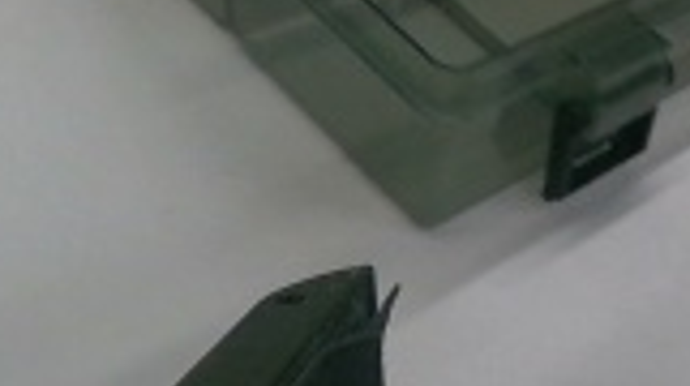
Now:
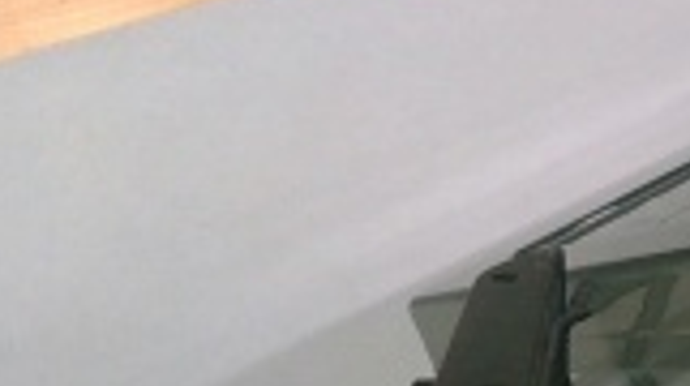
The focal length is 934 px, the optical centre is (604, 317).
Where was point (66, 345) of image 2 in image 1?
out of view
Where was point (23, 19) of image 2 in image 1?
out of view
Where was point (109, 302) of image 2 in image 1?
out of view
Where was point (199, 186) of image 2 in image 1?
out of view
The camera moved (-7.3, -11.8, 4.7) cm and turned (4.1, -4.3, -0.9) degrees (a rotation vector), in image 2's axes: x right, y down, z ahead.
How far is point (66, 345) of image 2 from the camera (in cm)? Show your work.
Match in image 1: out of view, so can't triangulate
Depth ≈ 18.3 cm
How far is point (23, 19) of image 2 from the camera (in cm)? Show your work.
Match in image 1: out of view, so can't triangulate
Depth ≈ 26.6 cm
